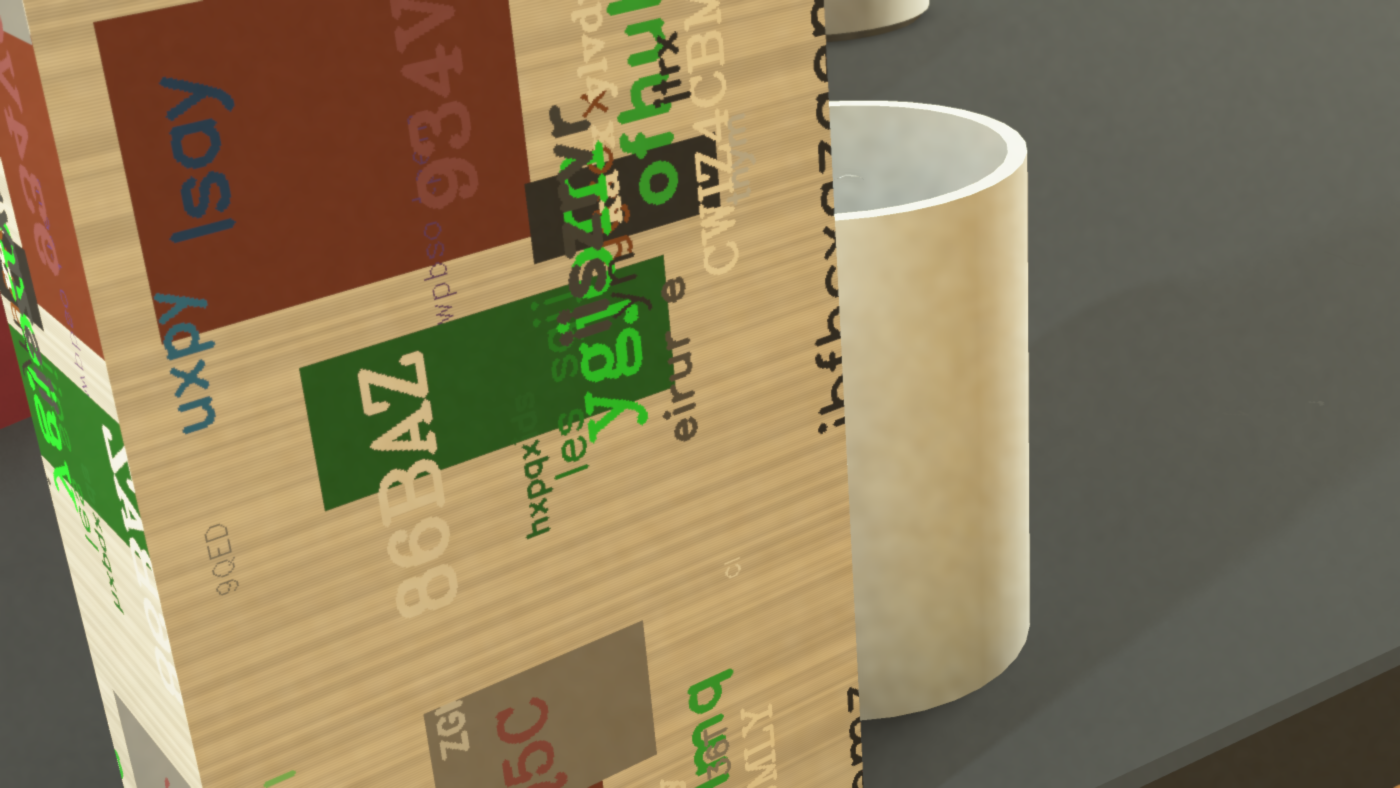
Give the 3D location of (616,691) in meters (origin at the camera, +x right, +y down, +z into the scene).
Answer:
(-0.011, 0.039, 0.241)

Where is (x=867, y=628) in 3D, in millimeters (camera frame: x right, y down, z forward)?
(27, 38, 301)

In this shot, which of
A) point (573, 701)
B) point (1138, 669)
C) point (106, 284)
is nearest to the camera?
point (106, 284)

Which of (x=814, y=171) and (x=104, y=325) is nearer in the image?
(x=104, y=325)

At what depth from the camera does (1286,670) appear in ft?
1.024

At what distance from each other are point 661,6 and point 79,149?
6.9cm

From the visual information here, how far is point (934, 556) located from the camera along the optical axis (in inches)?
11.77

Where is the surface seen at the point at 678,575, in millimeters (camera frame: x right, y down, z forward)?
(-3, 24, 242)

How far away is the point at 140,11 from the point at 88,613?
87 millimetres

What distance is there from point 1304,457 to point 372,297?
0.242 meters

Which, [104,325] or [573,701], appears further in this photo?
[573,701]

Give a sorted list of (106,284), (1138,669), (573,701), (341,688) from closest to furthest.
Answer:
(106,284)
(341,688)
(573,701)
(1138,669)

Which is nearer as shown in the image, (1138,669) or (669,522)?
(669,522)

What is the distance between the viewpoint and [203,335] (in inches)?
7.61

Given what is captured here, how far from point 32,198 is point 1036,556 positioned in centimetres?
21.6

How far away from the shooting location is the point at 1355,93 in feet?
2.022

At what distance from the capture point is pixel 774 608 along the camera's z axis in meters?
0.254

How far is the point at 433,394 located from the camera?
212mm

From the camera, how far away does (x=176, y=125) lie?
7.28 inches

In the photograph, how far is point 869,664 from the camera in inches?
11.98

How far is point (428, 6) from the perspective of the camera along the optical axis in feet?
0.646

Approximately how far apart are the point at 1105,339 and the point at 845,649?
0.203 meters
